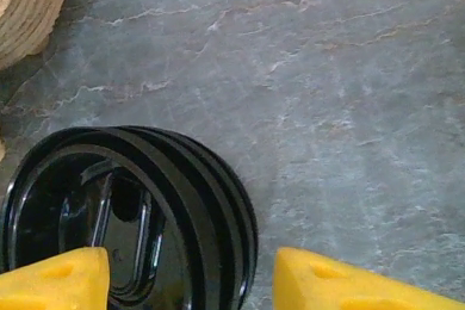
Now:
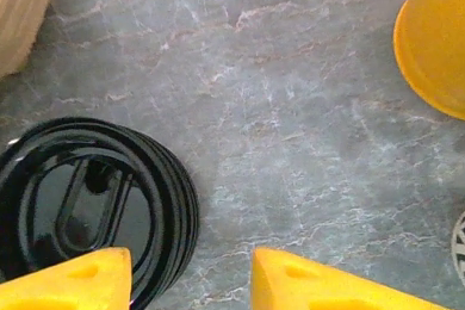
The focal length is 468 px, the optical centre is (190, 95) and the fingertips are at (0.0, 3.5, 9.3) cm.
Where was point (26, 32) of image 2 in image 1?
[48, 5]
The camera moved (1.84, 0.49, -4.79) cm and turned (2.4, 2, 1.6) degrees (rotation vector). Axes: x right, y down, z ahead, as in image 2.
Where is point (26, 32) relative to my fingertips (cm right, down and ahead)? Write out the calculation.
Match in image 1: (48, 5)
Lens distortion: small
With the camera's turn undone = (48, 5) rotated by (-2.4, -2, -1.6) degrees = (29, 29)
Parallax in x = 29 - 26 = 3 px, too small to triangulate
Depth ≈ 25.6 cm
Right of the camera = (x - centre x) × depth / focal length = (26 - 190) × 25.6 / 468 = -9.0 cm
Down from the camera = (y - centre y) × depth / focal length = (32 - 95) × 25.6 / 468 = -3.4 cm
Offset = (right, down, depth) - fingertips = (-9.0, -3.4, 25.6) - (0.0, 3.5, 9.3) = (-9.0, -6.9, 16.3) cm
Between the fingers? no
